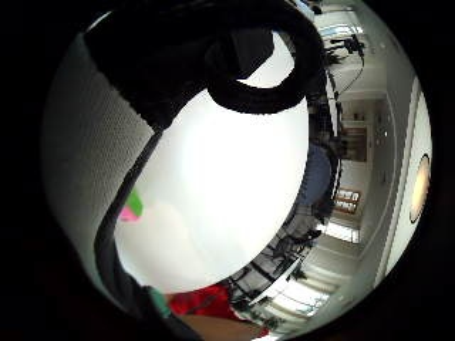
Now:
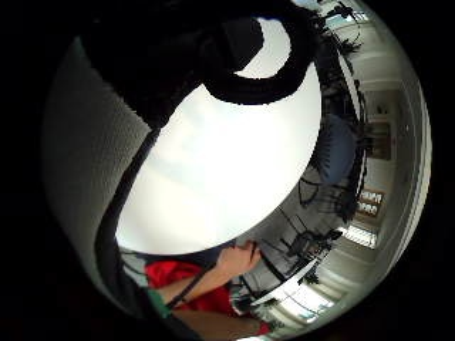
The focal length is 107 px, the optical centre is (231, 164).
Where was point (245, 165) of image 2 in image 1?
[251, 234]
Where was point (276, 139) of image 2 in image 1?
[272, 209]
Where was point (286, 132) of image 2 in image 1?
[279, 199]
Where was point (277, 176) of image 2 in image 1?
[270, 230]
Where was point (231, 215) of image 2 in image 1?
[241, 261]
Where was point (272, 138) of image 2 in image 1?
[270, 209]
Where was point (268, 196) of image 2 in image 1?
[263, 243]
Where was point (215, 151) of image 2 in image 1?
[233, 233]
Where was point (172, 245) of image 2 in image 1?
[203, 286]
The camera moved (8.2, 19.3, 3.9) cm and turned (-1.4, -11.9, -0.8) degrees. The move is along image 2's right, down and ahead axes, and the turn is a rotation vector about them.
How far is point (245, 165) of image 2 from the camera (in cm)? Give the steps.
In image 1: (251, 234)
Lens distortion: too large to triangulate
Depth ≈ 21.7 cm
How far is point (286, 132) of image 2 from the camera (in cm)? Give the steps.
In image 1: (279, 199)
Lens distortion: too large to triangulate
Depth ≈ 24.7 cm
